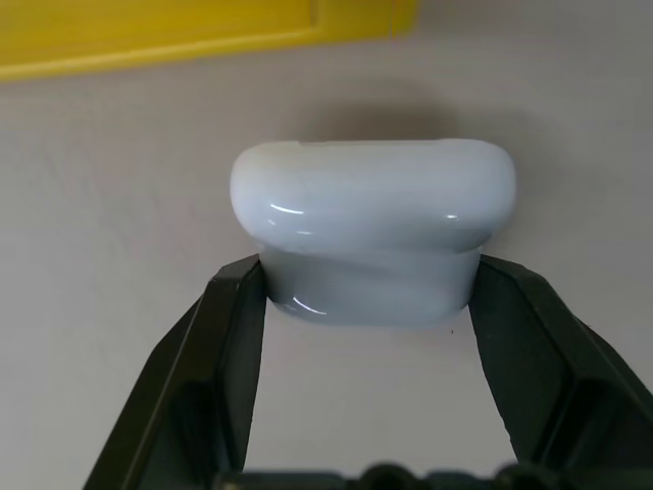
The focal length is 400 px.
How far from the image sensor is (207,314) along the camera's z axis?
72mm

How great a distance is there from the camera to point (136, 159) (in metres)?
0.101

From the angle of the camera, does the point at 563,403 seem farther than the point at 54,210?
No

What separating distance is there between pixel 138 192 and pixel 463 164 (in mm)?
81

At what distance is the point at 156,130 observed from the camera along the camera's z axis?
0.097 metres

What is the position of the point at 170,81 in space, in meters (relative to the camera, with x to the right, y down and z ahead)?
(-0.036, -0.038, 0.091)

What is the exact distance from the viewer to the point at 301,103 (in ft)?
0.299

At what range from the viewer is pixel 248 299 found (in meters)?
0.081

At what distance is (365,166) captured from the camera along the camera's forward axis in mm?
76

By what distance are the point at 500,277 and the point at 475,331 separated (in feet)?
0.051

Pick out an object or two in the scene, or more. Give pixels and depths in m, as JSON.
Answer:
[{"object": "white case", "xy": [371, 230], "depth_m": 0.077}]

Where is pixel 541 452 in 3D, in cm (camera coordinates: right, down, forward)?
(3.7, 3.5, 6.8)

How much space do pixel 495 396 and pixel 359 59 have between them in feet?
0.250

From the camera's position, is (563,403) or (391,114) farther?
(391,114)

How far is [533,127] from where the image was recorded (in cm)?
9.0

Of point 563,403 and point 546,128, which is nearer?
point 563,403

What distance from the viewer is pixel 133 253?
4.44 inches

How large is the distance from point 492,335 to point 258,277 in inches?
2.05
